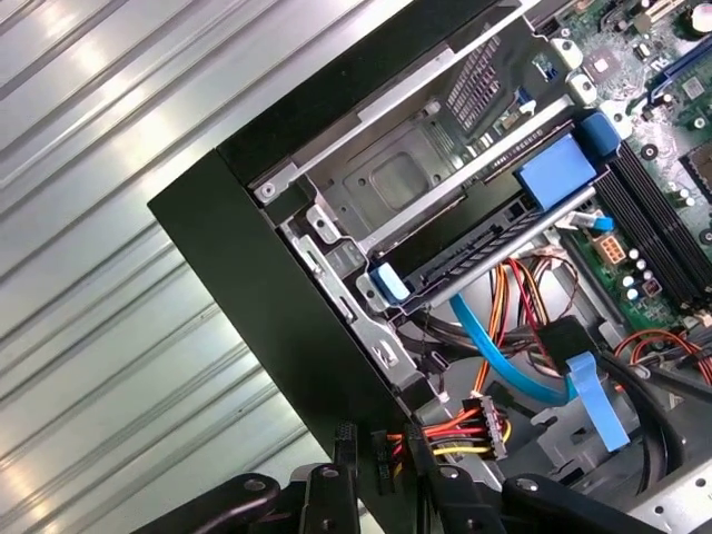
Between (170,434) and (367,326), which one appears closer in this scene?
(367,326)

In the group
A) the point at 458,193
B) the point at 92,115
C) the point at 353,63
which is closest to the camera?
the point at 353,63

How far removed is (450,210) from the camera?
0.187 metres

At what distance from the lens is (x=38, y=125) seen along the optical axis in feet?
1.135

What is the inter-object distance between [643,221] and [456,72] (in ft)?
0.569

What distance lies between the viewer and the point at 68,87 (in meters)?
0.344

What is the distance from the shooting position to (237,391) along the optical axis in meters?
0.350

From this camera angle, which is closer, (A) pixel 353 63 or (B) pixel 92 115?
(A) pixel 353 63

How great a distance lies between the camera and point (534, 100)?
0.211 m

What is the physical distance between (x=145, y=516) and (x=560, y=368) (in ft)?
1.188

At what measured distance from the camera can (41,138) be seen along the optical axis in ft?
1.138

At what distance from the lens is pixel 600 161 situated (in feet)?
0.599

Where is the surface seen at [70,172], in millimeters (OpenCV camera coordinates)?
(-228, -80, 348)

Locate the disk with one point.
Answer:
[473, 238]

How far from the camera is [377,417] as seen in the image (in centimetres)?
17.1

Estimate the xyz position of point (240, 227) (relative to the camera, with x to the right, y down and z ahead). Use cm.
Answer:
(-4.5, -1.8, 17.0)

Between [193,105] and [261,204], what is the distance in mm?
218

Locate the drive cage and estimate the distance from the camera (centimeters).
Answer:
(335,234), 18.4 centimeters

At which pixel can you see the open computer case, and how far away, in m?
[257, 289], 0.171 m
